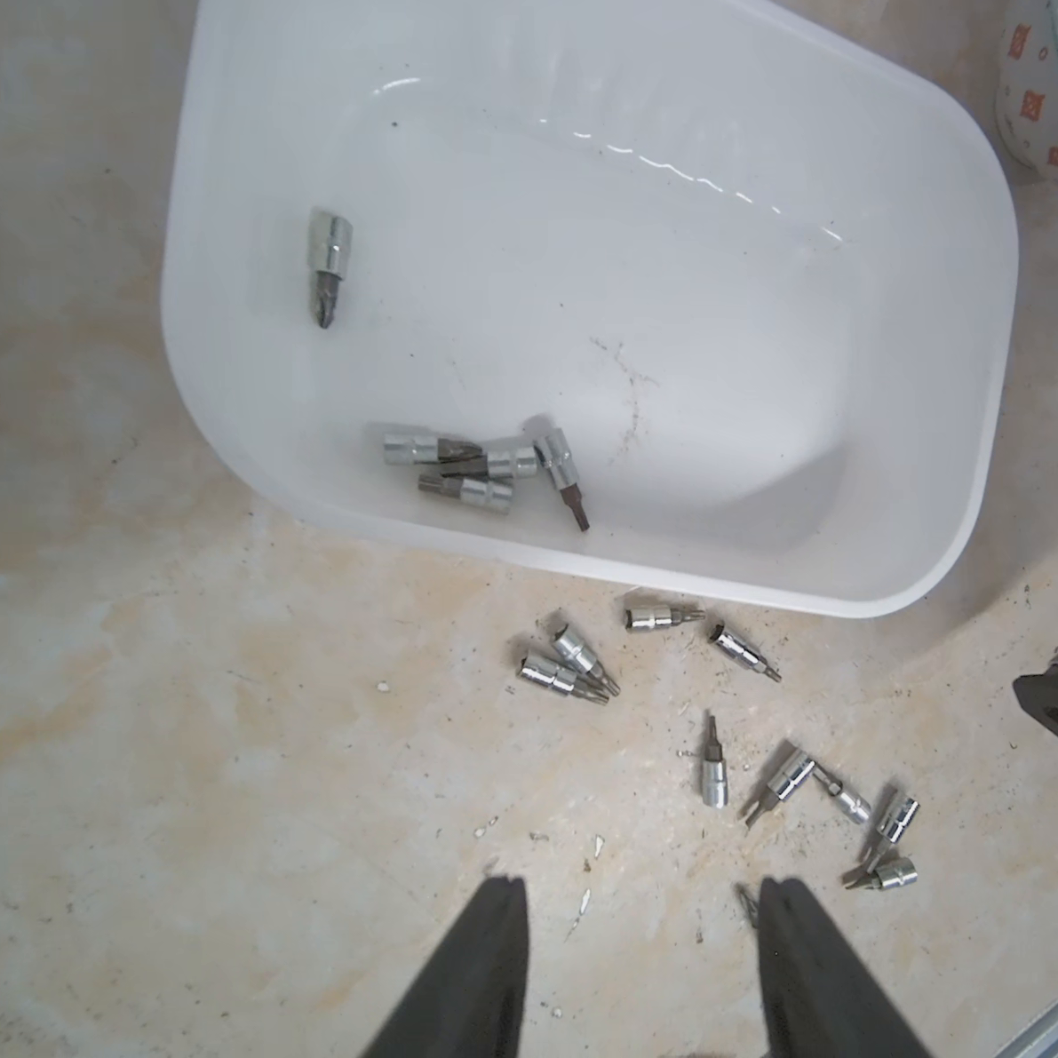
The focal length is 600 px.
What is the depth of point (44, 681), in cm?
18.8
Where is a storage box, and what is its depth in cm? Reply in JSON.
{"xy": [675, 315], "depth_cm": 23.7}
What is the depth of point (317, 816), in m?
0.212
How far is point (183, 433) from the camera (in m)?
0.195
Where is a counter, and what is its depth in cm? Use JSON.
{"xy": [123, 732], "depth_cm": 19.4}
